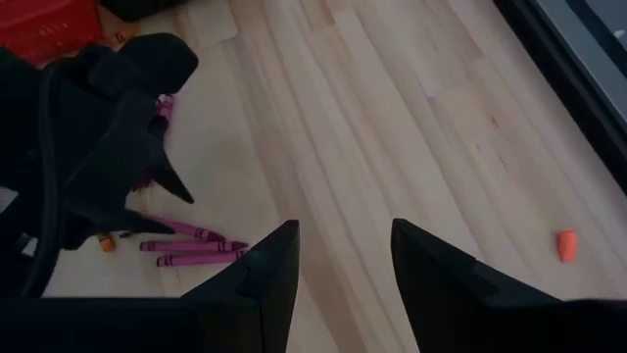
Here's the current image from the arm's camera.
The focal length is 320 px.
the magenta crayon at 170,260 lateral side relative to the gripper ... Left.
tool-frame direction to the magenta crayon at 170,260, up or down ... Down.
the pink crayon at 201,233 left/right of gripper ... Left.
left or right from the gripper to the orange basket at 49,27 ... Left.
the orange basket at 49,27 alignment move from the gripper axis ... Left: 26 cm; up: 8 cm.
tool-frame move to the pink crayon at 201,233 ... Left: 11 cm; down: 8 cm; forward: 14 cm.
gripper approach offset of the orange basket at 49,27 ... 23 cm.
